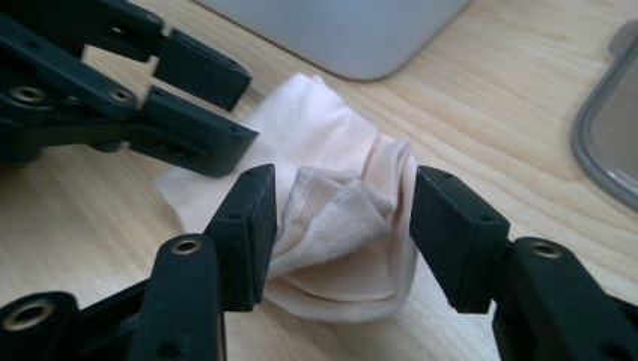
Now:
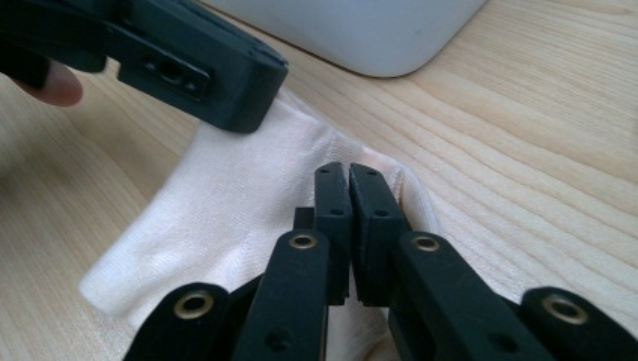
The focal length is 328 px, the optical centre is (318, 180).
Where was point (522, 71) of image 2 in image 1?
[476, 81]
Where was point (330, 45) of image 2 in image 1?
[314, 49]
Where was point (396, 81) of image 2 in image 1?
[370, 84]
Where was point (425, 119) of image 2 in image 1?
[393, 117]
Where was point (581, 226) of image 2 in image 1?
[512, 207]
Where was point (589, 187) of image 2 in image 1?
[520, 177]
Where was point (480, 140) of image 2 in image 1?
[438, 136]
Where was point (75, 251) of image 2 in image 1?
[79, 218]
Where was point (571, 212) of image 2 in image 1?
[505, 196]
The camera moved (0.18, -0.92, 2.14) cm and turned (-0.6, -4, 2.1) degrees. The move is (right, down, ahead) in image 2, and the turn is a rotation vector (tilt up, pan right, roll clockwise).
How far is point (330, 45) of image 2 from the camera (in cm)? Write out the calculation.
Match in image 1: (314, 49)
Lens distortion: small
Corrected for the turn = (314, 49) rotated by (0.6, 4, -2.1) degrees = (332, 45)
Disparity in x = 332 - 330 = 2 px, too small to triangulate
Estimated depth ≈ 15.7 cm
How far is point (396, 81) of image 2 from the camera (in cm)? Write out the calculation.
Match in image 1: (370, 84)
Lens distortion: small
Corrected for the turn = (370, 84) rotated by (0.6, 4, -2.1) degrees = (390, 77)
Disparity in x = 390 - 396 = -6 px, too small to triangulate
Estimated depth ≈ 15.9 cm
